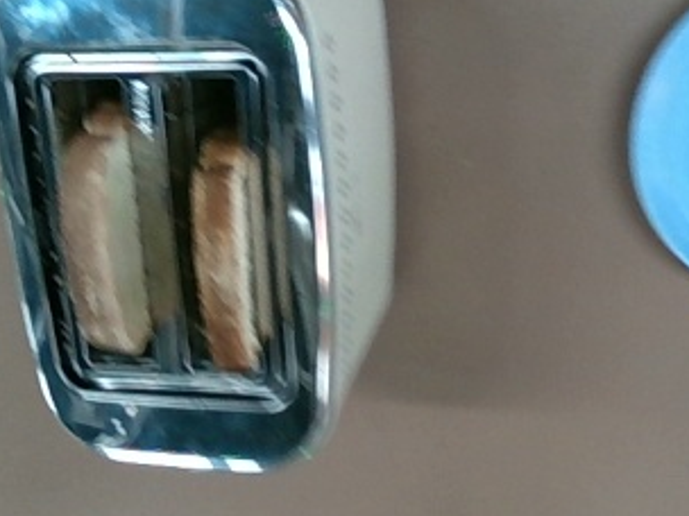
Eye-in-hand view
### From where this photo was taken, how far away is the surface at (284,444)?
16.7 inches.

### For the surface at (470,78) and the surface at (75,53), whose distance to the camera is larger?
The surface at (470,78) is further away.

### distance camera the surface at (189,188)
The surface at (189,188) sits about 15.7 inches away.

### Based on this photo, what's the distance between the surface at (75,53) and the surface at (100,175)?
2.3 inches or so.

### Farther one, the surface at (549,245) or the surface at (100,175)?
The farther one is the surface at (549,245).

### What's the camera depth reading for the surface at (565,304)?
Somewhere near 21.9 inches.

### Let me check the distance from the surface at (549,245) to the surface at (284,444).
8.7 inches or so.

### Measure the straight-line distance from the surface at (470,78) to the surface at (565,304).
It comes to 6.1 inches.

